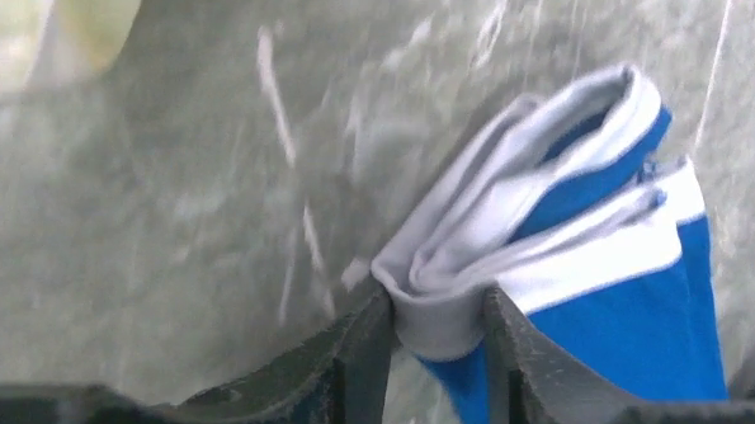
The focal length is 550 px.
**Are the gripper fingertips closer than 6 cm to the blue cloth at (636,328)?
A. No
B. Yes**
A

